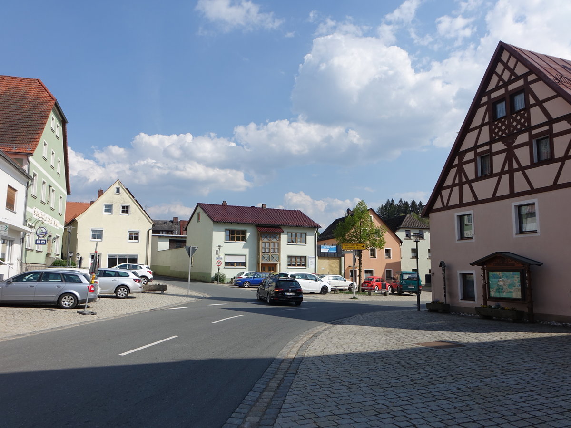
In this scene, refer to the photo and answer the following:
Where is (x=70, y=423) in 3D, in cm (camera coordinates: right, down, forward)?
(-247, 240, 504)

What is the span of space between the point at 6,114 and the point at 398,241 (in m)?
45.7

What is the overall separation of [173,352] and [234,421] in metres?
4.52

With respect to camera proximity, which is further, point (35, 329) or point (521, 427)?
point (35, 329)

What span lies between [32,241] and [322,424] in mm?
27479

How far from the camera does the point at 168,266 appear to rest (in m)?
61.1

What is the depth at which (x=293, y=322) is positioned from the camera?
644 inches

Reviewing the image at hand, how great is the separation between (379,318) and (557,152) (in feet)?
30.5

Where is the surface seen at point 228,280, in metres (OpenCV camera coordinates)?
(-6.37, 7.43, 48.81)

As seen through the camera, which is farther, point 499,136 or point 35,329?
point 499,136

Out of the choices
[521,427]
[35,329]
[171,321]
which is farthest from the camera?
[171,321]

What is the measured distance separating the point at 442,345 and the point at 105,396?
327 inches

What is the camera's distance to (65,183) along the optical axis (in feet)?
125

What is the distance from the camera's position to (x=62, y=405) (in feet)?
18.5

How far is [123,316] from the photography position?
651 inches

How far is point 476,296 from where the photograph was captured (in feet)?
63.5

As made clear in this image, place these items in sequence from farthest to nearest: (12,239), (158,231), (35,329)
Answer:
(158,231) → (12,239) → (35,329)

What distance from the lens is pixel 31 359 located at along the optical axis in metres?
8.46

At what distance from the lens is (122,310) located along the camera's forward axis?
61.3 feet

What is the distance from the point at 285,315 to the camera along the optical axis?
18844 millimetres

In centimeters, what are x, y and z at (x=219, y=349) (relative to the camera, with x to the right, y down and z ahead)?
(-152, 313, 1015)

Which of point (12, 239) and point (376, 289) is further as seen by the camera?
point (376, 289)

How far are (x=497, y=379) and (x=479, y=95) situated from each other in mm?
16109
